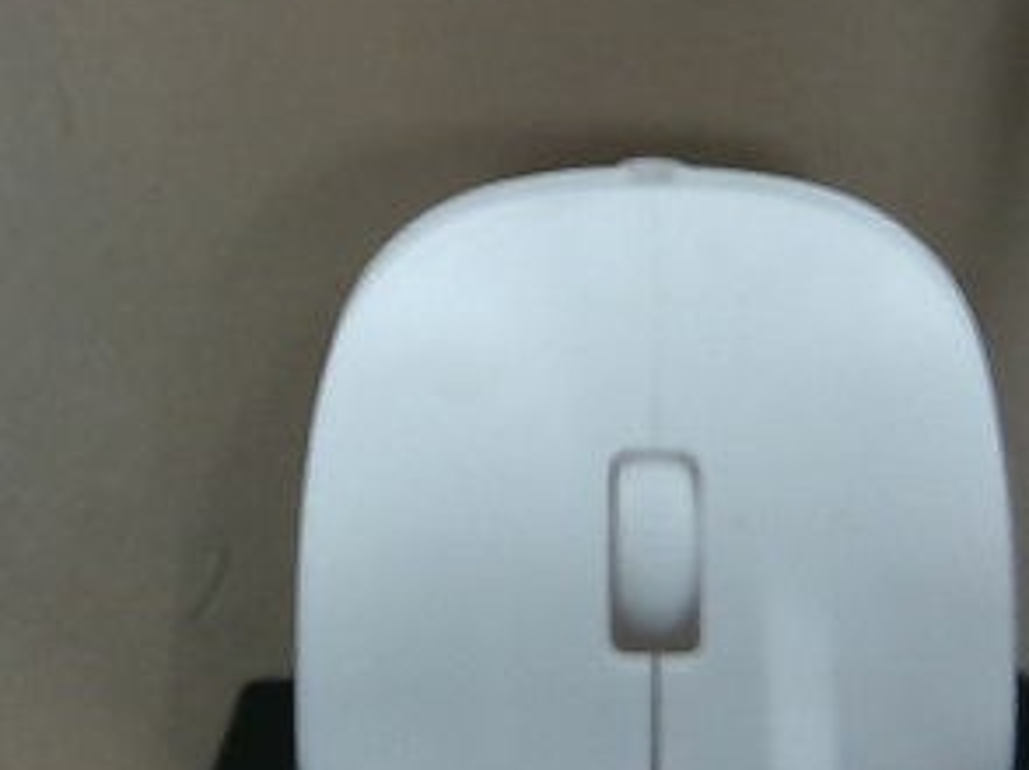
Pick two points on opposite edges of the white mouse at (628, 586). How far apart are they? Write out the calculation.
Actual size ≈ 5.6 cm
Edge pixels: (302, 586), (1009, 586)
Apparent size = 1009 - 302 = 707 px
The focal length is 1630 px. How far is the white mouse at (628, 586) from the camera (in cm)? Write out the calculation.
Distance = focal length × actual size / apparent size = 1630 × 5.6 / 707 = 12.9 cm
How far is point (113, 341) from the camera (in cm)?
14.8
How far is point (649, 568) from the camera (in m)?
0.128
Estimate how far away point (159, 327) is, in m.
0.148
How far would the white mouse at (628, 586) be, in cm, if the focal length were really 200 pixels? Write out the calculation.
Distance = focal length × actual size / apparent size = 200 × 5.6 / 707 = 1.6 cm
